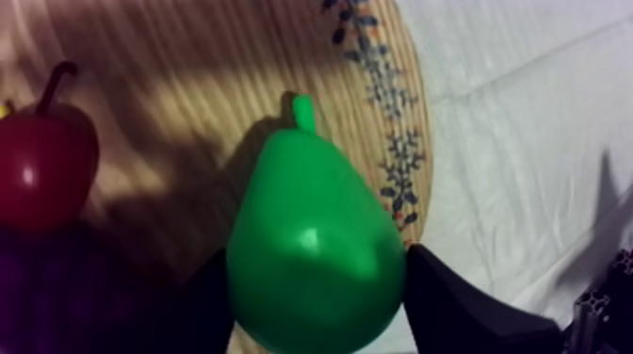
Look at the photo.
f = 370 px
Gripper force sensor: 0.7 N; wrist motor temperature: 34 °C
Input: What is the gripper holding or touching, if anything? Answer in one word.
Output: Pear
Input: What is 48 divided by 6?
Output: It is 8.
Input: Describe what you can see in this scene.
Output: A shiny green pear, which looks like a toy, is between the dark fingers of a gripper. Behind it is a wooden board with a blue floral pattern near its edge, lying on a white cloth. A red fruit with a stem and something dark purple are on the left.
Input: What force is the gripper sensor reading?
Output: 0.7 N
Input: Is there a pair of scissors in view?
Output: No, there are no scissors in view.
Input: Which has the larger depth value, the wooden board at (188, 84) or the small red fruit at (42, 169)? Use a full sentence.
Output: Seen from the camera, of the wooden board at (188, 84) and the small red fruit at (42, 169) the further one is the wooden board.
